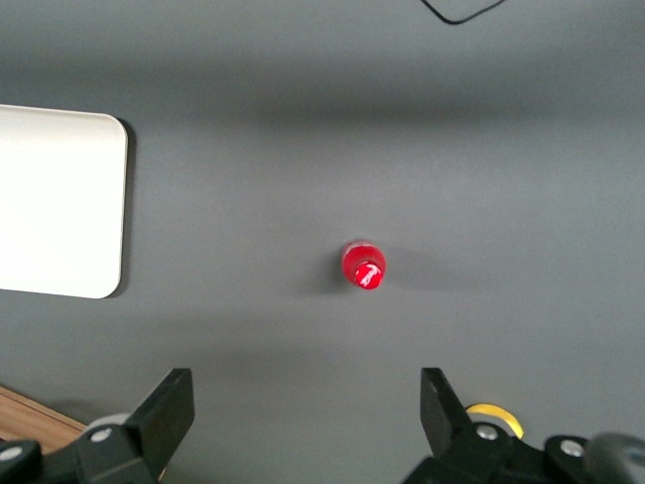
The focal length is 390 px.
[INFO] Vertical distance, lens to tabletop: 580 mm
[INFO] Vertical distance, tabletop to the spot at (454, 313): 0 mm
